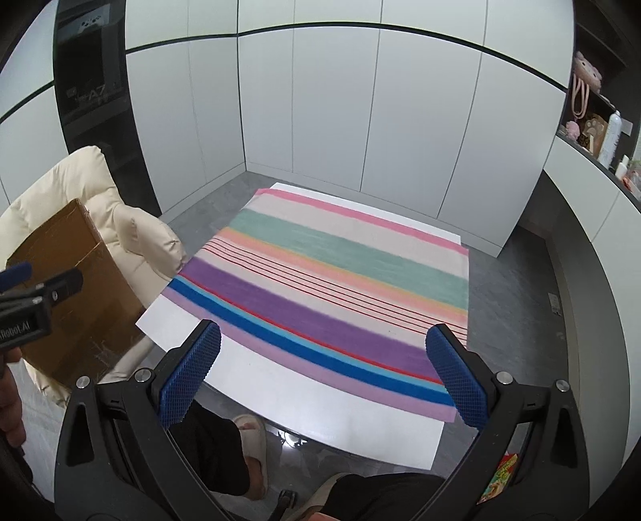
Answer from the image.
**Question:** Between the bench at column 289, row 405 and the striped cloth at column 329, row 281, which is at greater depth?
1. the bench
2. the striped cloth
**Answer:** 2

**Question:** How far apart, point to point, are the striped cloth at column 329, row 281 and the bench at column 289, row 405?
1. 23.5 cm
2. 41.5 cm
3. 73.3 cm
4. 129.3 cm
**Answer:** 1

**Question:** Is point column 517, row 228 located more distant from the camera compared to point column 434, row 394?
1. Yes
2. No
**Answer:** 1

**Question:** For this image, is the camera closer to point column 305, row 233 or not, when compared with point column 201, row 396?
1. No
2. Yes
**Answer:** 2

